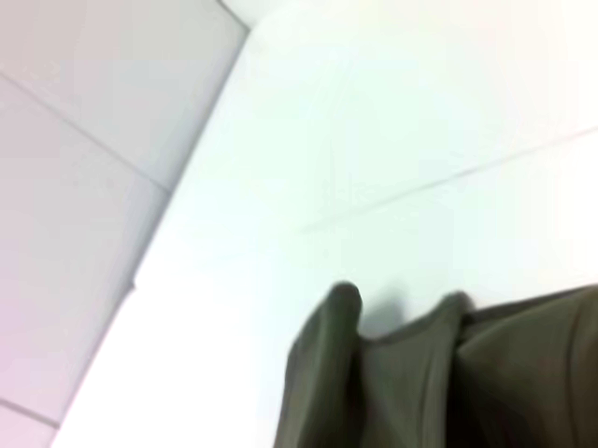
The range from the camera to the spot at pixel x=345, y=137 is 58.6 cm.
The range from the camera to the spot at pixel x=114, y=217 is 87.8 cm.
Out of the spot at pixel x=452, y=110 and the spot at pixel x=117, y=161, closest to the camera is the spot at pixel x=452, y=110.
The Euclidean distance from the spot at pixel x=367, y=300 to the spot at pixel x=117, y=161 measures 61.5 cm.
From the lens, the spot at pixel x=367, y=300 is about 41.4 cm away.
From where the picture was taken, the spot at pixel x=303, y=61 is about 81.7 cm away.
